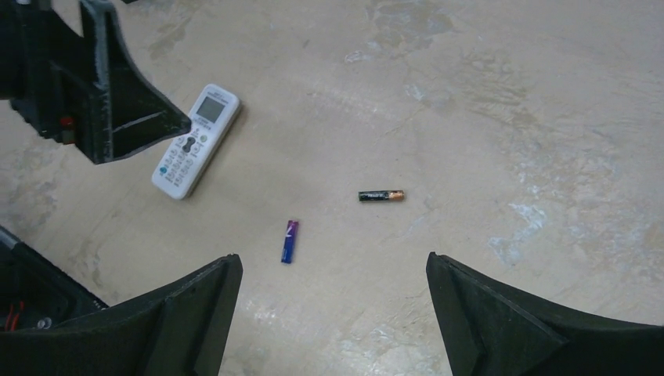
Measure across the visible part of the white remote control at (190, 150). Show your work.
Real size ≈ 13.0 cm
Edge pixels: (166, 192), (226, 91)
Apparent size = sqrt((226 - 166)^2 + (192 - 91)^2) = 117 px
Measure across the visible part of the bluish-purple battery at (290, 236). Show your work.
Real size ≈ 4.2 cm
Edge pixels: (285, 262), (293, 221)
Apparent size = sqrt((293 - 285)^2 + (262 - 221)^2) = 42 px
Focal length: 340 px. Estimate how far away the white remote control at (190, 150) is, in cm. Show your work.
Distance = focal length * real size / apparent size = 340 * 13.0 / 117 = 37.8 cm
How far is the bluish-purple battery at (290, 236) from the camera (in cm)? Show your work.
Distance = focal length * real size / apparent size = 340 * 4.2 / 42 = 34.0 cm
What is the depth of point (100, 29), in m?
0.183
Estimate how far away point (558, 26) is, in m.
0.324
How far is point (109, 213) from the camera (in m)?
0.412
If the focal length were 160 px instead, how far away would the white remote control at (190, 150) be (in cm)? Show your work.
Distance = focal length * real size / apparent size = 160 * 13.0 / 117 = 17.8 cm
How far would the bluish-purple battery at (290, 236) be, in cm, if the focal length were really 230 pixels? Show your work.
Distance = focal length * real size / apparent size = 230 * 4.2 / 42 = 23.0 cm
